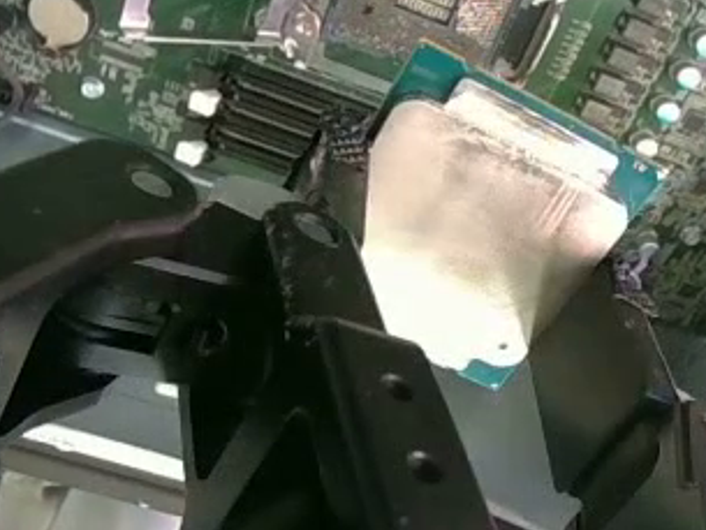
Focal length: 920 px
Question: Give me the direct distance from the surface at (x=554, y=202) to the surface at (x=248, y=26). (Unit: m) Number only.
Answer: 0.199

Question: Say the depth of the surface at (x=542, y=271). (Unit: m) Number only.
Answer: 0.146

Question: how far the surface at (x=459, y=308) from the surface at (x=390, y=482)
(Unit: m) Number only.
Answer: 0.077

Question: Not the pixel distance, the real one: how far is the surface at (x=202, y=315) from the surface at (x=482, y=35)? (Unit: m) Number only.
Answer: 0.226

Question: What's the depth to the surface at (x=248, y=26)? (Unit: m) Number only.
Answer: 0.316

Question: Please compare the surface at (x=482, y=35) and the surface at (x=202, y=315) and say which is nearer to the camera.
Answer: surface at (x=202, y=315)

